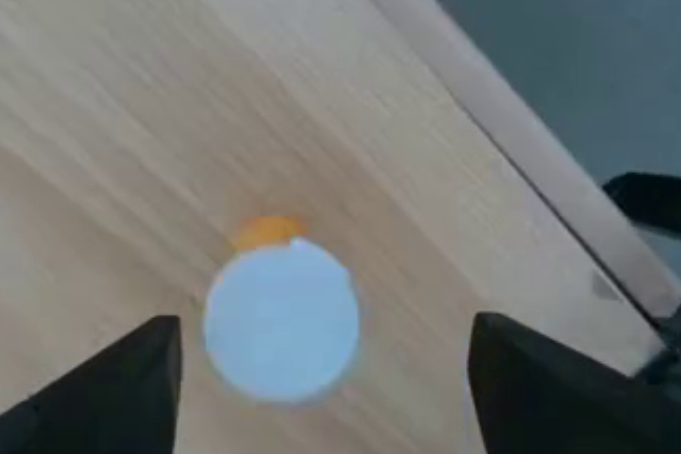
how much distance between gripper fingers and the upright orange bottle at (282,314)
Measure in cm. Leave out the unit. 0.9
